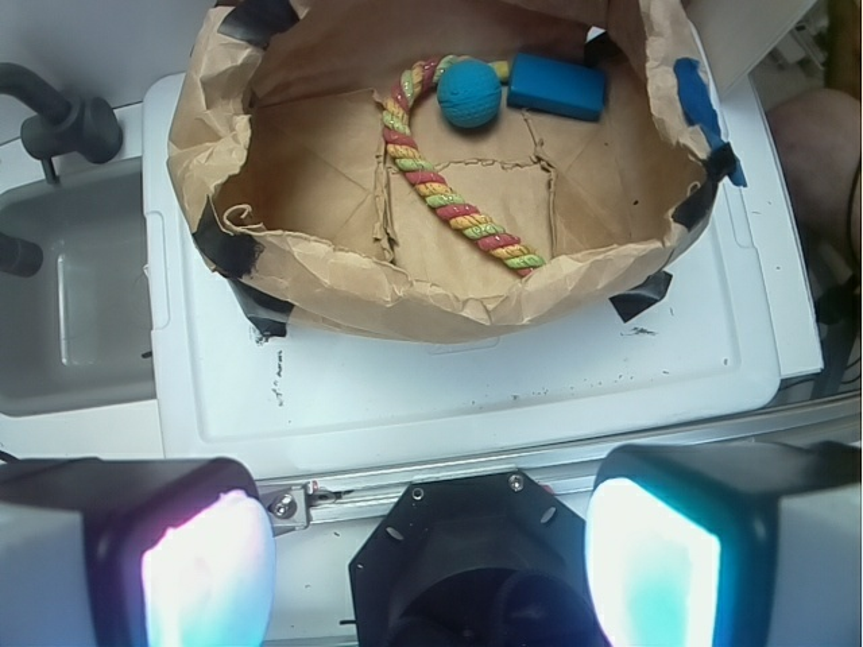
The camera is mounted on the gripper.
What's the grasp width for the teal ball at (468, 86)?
3.9 cm

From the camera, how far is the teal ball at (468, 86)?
26.0 cm

